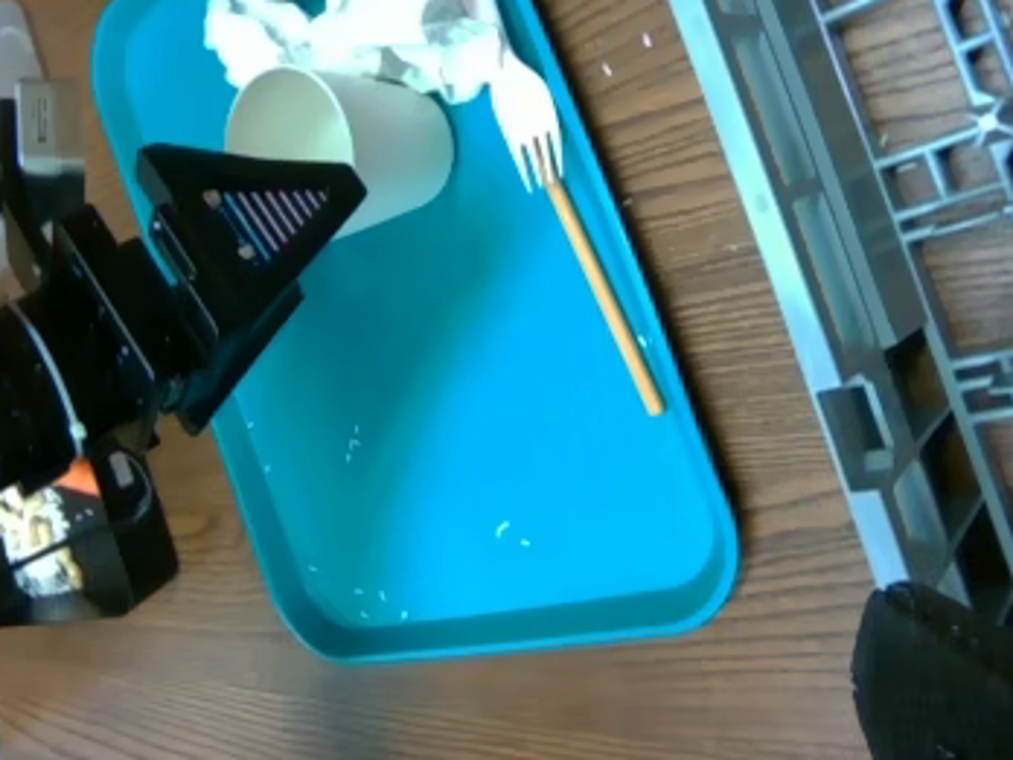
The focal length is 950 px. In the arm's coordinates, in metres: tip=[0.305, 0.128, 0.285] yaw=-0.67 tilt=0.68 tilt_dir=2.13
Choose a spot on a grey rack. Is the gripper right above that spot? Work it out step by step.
Grey rack: pixel (839, 190)
Going straight down, the gripper lands at: (935, 245)
Gap right in the image ≈ -0.021 m
Gap up in the image ≈ 0.022 m
Image right, in the arm's axes = (cos(yaw), sin(yaw)) = (cos(-0.67), sin(-0.67)) = (0.784, -0.621)
Image up, in the arm's axes = (-sin(yaw), cos(yaw)) = (0.621, 0.784)
Move = gap right · image right + gap up · image up = -0.021 · (0.784, -0.621) + 0.022 · (0.621, 0.784) = (-0.003, 0.030) m
New position = tip + move = (0.305, 0.128) + (-0.003, 0.030) = (0.302, 0.158) m
Length of the move = √((-0.003)² + 0.030²) = 0.030 m
Lined up (within 0.02 m)? 0.030 ≥ 0.02, so no
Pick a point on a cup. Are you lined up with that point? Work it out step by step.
Cup: pixel (310, 115)
Going straight down, the gripper lands at: (935, 245)
Gap right in the image ≈ -0.233 m
Gap up in the image ≈ 0.038 m
Image right, in the arm's axes = (cos(yaw), sin(yaw)) = (cos(-0.67), sin(-0.67)) = (0.784, -0.621)
Image up, in the arm's axes = (-sin(yaw), cos(yaw)) = (0.621, 0.784)
Move = gap right · image right + gap up · image up = -0.233 · (0.784, -0.621) + 0.038 · (0.621, 0.784) = (-0.159, 0.174) m
New position = tip + move = (0.305, 0.128) + (-0.159, 0.174) = (0.146, 0.302) m
Length of the move = √((-0.159)² + 0.174²) = 0.236 m
Lined up (within 0.02 m)? 0.236 ≥ 0.02, so no
